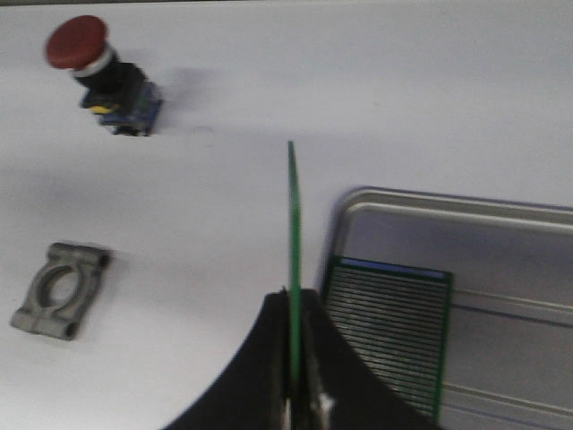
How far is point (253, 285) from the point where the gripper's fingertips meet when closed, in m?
0.131

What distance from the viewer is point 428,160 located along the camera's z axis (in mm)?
255

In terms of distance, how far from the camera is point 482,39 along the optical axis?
0.285 meters

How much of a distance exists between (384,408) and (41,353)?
9.84 inches

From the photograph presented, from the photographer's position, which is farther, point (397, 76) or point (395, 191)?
point (397, 76)

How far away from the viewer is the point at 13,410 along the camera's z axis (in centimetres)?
24.3

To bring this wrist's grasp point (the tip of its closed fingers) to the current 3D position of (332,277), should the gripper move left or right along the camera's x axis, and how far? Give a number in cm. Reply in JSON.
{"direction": "right", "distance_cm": 2.3}

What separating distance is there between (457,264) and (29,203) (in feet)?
0.910

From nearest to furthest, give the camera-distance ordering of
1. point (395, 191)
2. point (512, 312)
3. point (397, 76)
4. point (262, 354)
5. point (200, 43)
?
1. point (262, 354)
2. point (512, 312)
3. point (395, 191)
4. point (397, 76)
5. point (200, 43)

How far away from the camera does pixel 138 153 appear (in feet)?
1.005

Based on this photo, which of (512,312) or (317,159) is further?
(317,159)

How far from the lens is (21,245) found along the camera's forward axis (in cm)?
29.3

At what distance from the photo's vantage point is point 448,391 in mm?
199

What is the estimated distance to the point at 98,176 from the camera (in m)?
0.305

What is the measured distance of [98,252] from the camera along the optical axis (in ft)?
0.869

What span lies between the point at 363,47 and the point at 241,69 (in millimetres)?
87

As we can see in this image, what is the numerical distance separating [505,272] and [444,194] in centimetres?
4.8

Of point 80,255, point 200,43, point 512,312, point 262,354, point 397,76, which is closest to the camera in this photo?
point 262,354

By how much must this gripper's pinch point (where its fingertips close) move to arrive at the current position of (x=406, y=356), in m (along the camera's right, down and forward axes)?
(0.055, 0.040, 0.093)

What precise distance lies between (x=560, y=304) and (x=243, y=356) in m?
0.184

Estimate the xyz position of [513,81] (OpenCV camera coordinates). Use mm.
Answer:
(137, -73, 266)

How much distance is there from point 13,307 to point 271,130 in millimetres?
194

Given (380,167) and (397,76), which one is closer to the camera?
(380,167)

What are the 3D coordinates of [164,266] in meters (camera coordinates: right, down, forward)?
(-0.071, 0.037, 0.263)

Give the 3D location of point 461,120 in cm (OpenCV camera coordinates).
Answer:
(10.5, -5.0, 26.2)

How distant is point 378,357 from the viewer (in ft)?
0.697

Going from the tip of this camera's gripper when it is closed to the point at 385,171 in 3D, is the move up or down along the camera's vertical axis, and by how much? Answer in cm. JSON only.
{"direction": "up", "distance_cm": 5.1}
